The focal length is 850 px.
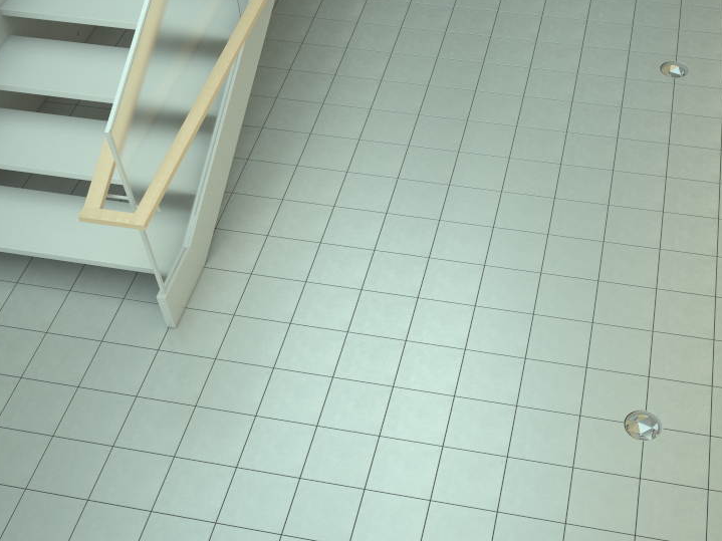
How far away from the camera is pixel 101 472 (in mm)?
4151

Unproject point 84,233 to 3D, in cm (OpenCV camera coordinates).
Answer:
(-155, -18, 515)

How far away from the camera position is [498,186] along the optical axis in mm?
5548

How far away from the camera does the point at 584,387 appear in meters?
4.37

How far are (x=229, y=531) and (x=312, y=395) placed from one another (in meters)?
0.88

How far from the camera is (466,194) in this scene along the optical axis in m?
5.51

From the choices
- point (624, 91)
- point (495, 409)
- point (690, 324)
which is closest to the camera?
point (495, 409)

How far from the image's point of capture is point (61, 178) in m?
5.80

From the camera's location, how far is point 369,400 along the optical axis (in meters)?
4.39

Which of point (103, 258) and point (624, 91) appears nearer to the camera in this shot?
point (103, 258)

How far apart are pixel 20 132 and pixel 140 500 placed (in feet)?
8.43

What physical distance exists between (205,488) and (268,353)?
89cm

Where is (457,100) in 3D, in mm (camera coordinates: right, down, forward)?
(647, -1071, 6191)

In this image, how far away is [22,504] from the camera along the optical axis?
4039 mm

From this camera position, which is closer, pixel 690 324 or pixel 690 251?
pixel 690 324

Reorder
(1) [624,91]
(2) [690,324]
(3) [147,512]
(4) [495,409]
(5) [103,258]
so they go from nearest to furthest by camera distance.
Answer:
(3) [147,512], (4) [495,409], (2) [690,324], (5) [103,258], (1) [624,91]

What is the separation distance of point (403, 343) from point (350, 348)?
0.92 feet

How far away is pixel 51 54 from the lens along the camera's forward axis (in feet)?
19.2

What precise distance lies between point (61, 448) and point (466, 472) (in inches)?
79.5

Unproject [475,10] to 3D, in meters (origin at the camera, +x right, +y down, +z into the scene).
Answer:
(0.84, -1.80, 6.96)

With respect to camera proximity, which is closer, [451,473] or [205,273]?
[451,473]

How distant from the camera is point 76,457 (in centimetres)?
423

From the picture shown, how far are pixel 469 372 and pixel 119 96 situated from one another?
2050mm
